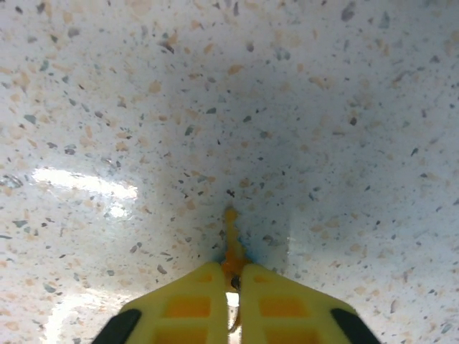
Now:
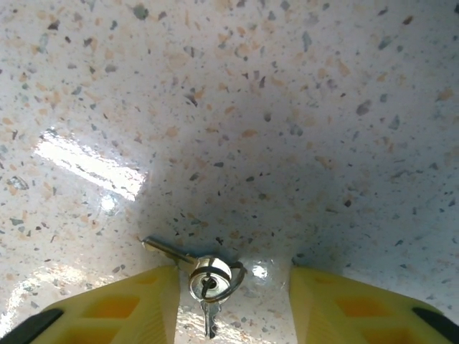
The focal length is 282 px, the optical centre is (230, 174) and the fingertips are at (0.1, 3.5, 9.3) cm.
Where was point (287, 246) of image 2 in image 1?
[301, 182]
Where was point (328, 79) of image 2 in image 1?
out of view
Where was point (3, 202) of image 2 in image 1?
[1, 206]
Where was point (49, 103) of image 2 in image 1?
[18, 87]
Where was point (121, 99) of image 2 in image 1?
[93, 63]
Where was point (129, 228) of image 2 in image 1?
[135, 202]
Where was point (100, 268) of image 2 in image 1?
[117, 251]
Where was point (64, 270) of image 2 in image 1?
[82, 262]
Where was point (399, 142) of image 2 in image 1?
[393, 42]
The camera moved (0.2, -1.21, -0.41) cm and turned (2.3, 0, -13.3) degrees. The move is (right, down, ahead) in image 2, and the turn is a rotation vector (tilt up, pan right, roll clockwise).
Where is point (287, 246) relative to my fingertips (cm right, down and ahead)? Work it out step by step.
In image 1: (301, 182)
Lens distortion: small
With the camera's turn undone = (301, 182) rotated by (-2.3, 0, 13.3) degrees = (296, 209)
Parallax in y = 209 − 246 = -37 px
Pixels from centre = 209 − 174 = 35 px
Depth = (focal length × move down − pixels from centre × move ahead) / parallax = (282 × (-1.21) − 35 × (-0.41)) / (-37) = (-341.22 − (-14.35)) / (-37) = -326.87 / (-37) = 8.8 cm
Right of the camera = (x − centre x) × depth / focal length = (287 − 230) × 8.8 / 282 = 1.8 cm
Down from the camera = (y − centre y) × depth / focal length = (246 − 174) × 8.8 / 282 = 2.2 cm
From the fingertips = (right, down, depth) − fingertips = (1.8, 2.2, 8.8) − (0.1, 3.5, 9.3) = (1.7, -1.3, -0.5) cm
If I closed now, would that point be between the fingertips? maybe
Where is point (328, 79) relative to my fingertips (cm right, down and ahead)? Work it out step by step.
In image 1: out of view, so can't triangulate
Depth by eye ≈ 7.3 cm
Right of the camera = (x − centre x) × depth / focal length = (328 − 230) × 7.3 / 282 = 2.5 cm
Down from the camera = (y − centre y) × depth / focal length = (79 − 174) × 7.3 / 282 = -2.5 cm
From the fingertips = (right, down, depth) − fingertips = (2.5, -2.5, 7.3) − (0.1, 3.5, 9.3) = (2.4, -6.0, -2.0) cm
If I closed now, would that point be between the fingertips? no
